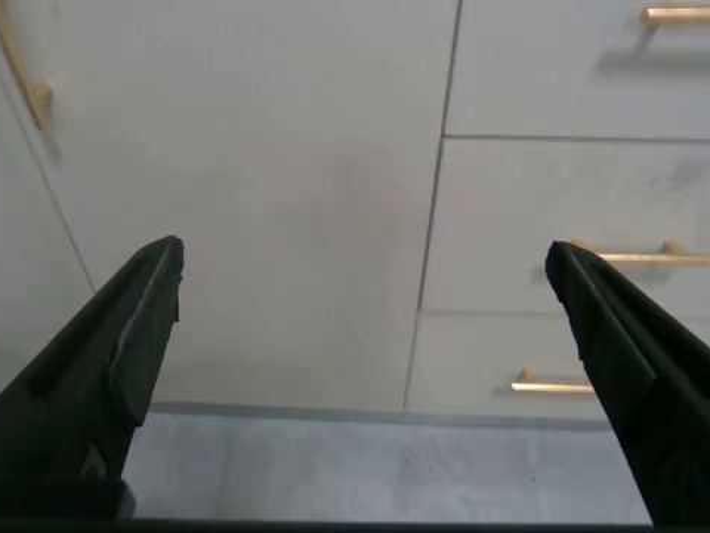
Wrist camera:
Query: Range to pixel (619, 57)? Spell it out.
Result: Forty centimetres
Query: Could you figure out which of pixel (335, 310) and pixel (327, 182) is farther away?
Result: Pixel (335, 310)
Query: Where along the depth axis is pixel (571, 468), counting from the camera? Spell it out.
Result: Seventy-six centimetres
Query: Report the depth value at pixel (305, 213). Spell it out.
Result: Fifty centimetres
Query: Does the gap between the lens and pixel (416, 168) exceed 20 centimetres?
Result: Yes
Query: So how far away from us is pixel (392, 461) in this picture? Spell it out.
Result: Seventy-six centimetres
